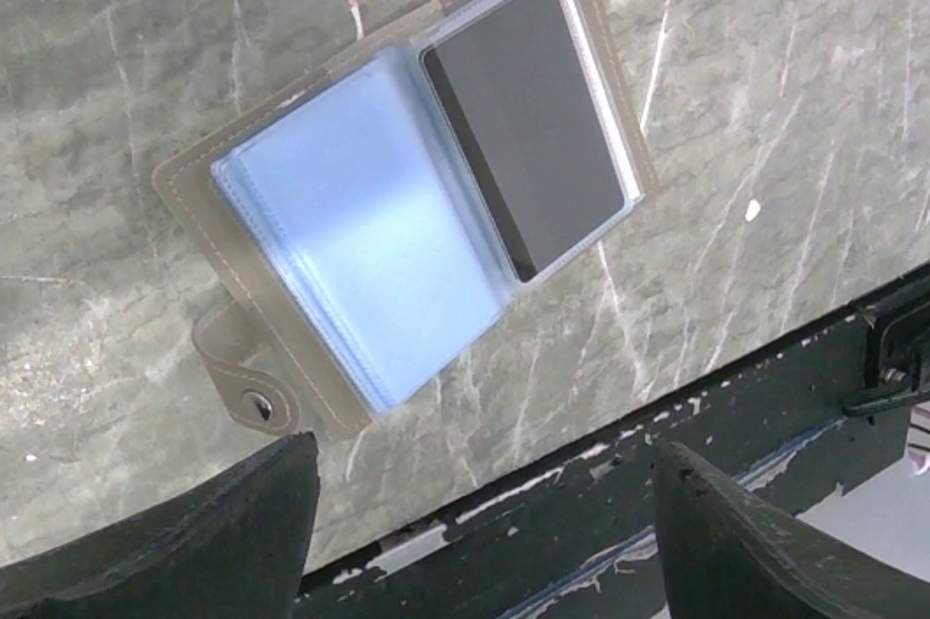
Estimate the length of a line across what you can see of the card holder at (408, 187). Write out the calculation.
True size ≈ 17.1 cm
Opposite edges: (196, 337), (616, 78)
Size in pixels = √((616 − 196)² + (337 − 78)²) = 493 px
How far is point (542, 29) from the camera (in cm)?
24.5
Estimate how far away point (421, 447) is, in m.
0.28
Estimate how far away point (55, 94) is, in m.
0.19
